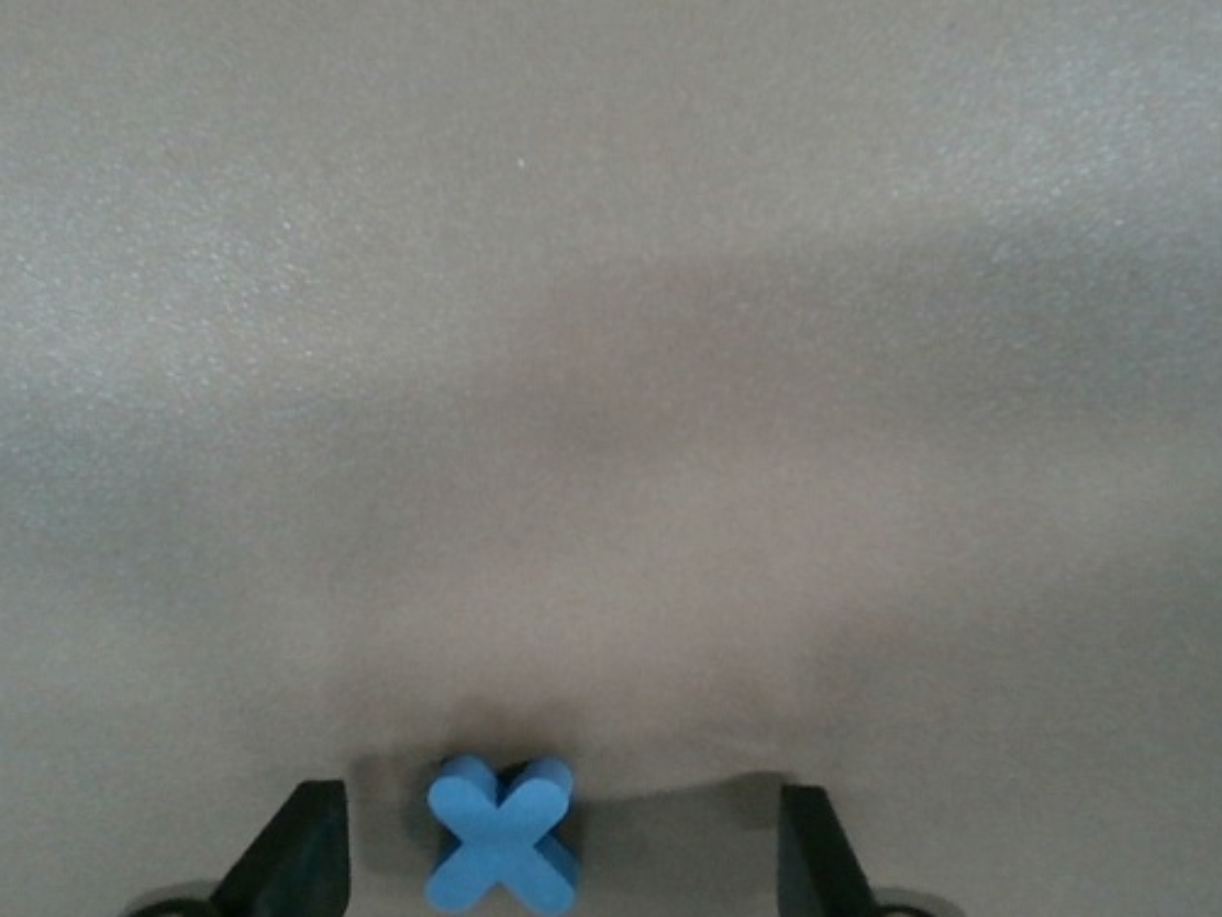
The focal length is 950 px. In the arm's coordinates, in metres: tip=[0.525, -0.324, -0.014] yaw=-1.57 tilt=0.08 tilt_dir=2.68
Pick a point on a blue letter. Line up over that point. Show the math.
Blue letter: at (498, 832)
Spot straight below the gripper: (560, 855)
Offset right in the picture ≈ -0.008 m
Offset up in the picture ≈ 0.012 m
Picture right, in the arm's axes = (cos(yaw), sin(yaw)) = (cos(-1.57), sin(-1.57)) = (0.001, -1.000)
Picture up, in the arm's axes = (-sin(yaw), cos(yaw)) = (1.000, 0.001)
Move = offset right × picture right + offset up × picture up = -0.008 × (0.001, -1.000) + 0.012 × (1.000, 0.001) = (0.012, 0.008) m
Target = tip + move = (0.525, -0.324) + (0.012, 0.008) = (0.537, -0.316) m
Distance to move = √(0.012² + 0.008²) = 0.014 m
Lined up already (within 0.02 m)? 0.014 < 0.02, so yes
